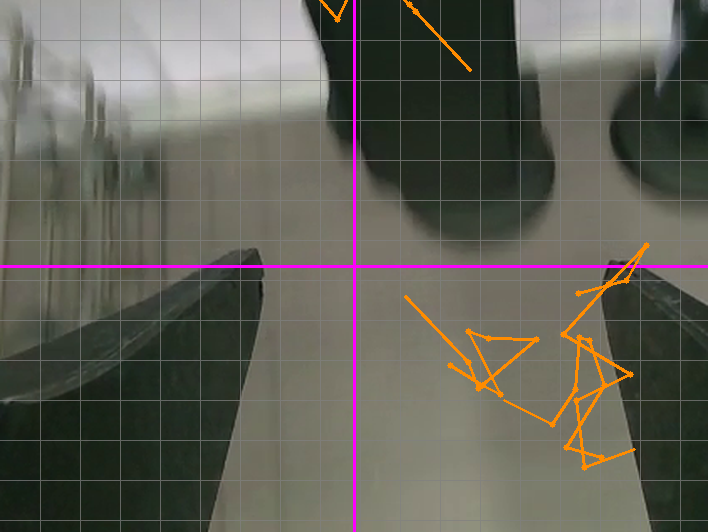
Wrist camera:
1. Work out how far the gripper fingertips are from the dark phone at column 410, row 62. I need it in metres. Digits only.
0.138
